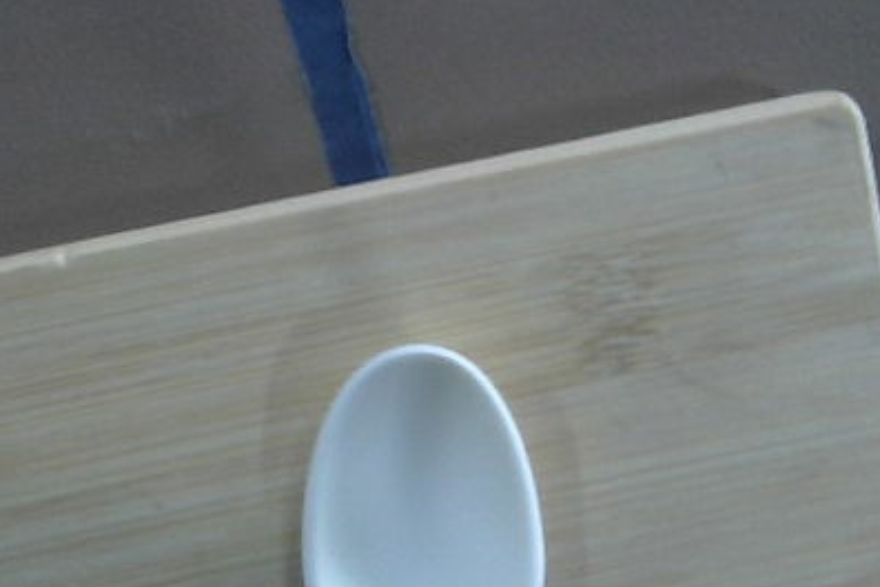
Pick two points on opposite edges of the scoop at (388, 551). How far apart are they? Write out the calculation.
Actual span ≈ 3.5 cm
Opposite edges: (302, 551), (544, 551)
Span in pixels = 544 - 302 = 242 px
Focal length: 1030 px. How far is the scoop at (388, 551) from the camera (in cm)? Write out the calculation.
Distance from the camera = focal length * actual span / span in pixels = 1030 * 3.5 / 242 = 14.9 cm
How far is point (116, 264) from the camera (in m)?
0.150
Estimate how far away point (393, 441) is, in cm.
14.8
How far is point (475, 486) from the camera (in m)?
0.148
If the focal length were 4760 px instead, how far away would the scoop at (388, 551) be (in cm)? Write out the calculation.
Distance from the camera = focal length * actual span / span in pixels = 4760 * 3.5 / 242 = 68.8 cm
